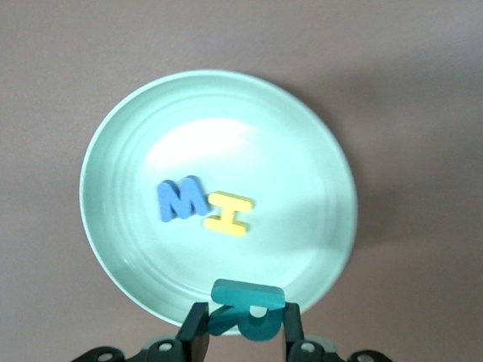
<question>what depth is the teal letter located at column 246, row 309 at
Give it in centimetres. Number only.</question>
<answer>14.3</answer>
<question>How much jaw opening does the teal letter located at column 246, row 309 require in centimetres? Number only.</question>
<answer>2.8</answer>
